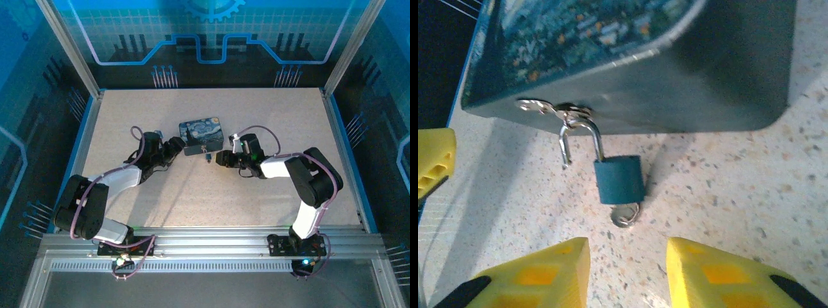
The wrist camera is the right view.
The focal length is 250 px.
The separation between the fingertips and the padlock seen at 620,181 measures 40 mm.
